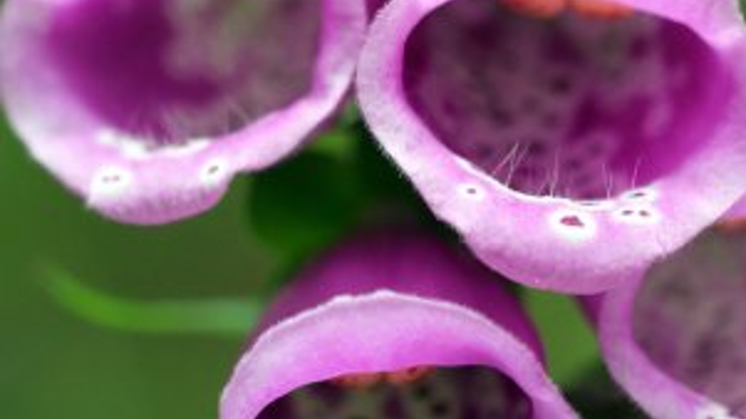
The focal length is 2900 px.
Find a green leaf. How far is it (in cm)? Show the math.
Location: (149, 311)
Edge pixels: (48, 291), (251, 326)
Apparent span = √((251 − 48)² + (326 − 291)²) = 206 px
Real span ≈ 1.5 cm
Depth = focal length × real span ÷ apparent span = 2900 × 1.5 ÷ 206 = 21.1 cm
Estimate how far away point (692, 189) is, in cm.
18.3
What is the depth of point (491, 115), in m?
0.199
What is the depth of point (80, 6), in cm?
20.2
